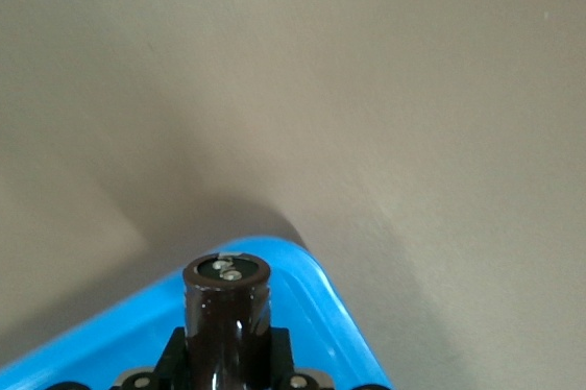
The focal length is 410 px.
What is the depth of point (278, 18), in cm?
19.9
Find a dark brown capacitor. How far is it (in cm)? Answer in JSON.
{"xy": [225, 345], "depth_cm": 12.8}
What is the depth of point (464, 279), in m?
0.23
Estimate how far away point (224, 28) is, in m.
0.20
